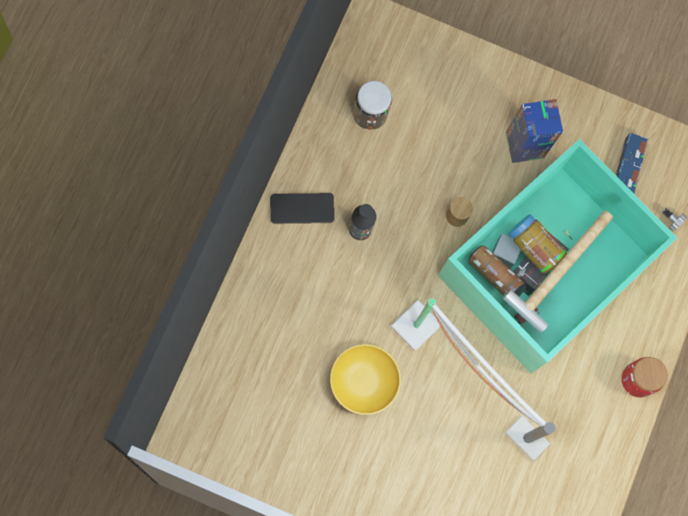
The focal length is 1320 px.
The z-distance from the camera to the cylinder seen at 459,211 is 293 cm.
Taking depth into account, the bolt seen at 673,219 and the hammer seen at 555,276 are 37 cm apart.
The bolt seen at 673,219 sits 300 cm from the camera.
